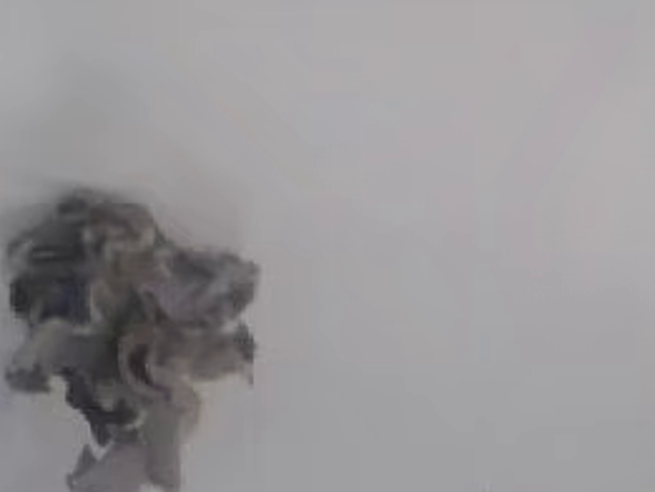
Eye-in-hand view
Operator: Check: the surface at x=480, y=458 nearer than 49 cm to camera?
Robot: yes
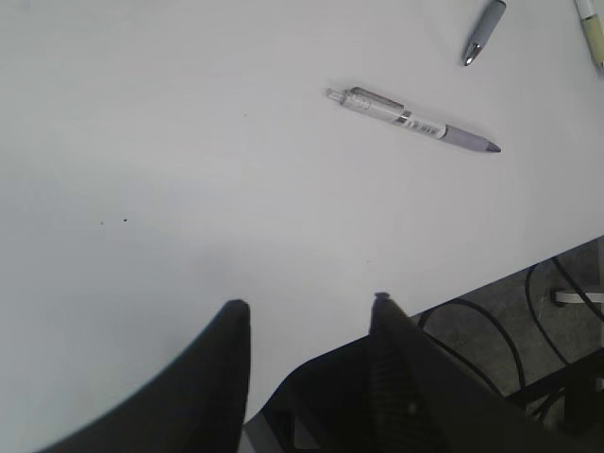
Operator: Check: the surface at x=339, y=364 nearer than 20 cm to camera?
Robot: no
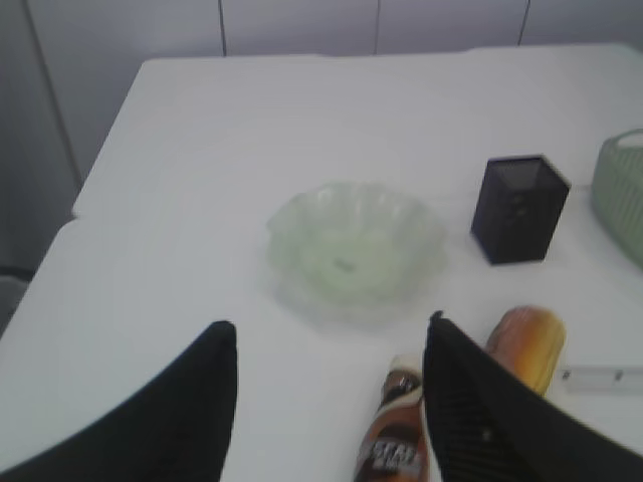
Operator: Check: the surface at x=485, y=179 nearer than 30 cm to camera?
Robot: no
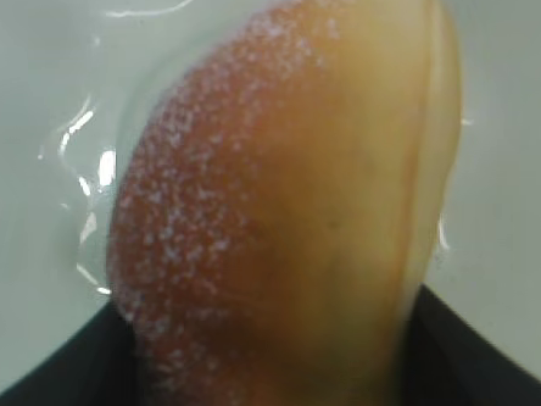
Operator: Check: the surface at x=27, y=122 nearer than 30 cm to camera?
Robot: yes
